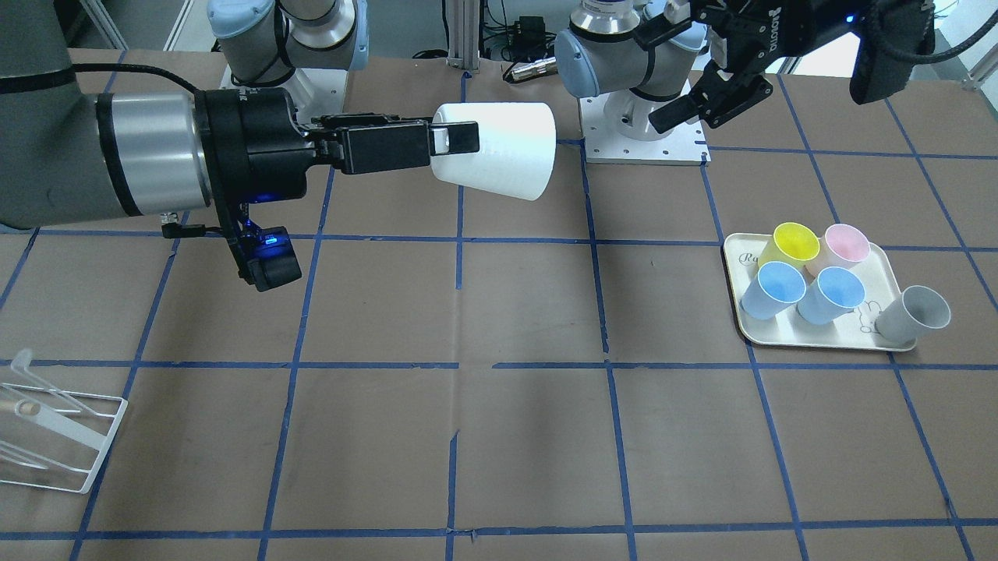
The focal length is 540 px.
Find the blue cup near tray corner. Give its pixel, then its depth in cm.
(776, 284), 90.6 cm
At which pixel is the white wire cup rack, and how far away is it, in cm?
(20, 361), 65.7 cm
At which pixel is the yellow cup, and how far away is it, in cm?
(792, 243), 93.9 cm
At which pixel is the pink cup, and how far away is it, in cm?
(841, 245), 94.4 cm
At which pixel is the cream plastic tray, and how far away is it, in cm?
(743, 252), 98.0 cm
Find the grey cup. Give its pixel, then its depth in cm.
(916, 309), 88.4 cm
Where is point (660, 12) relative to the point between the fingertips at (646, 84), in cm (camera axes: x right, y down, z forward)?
-0.1, -3.6, -4.2
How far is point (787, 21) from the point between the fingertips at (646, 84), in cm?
11.1
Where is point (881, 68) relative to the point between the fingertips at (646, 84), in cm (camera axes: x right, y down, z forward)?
14.6, 1.0, -5.9
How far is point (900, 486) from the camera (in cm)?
79.2
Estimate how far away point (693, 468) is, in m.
0.793
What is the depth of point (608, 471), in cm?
78.3
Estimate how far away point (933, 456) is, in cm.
81.5
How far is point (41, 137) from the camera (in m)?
0.295
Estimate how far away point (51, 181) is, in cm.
30.3
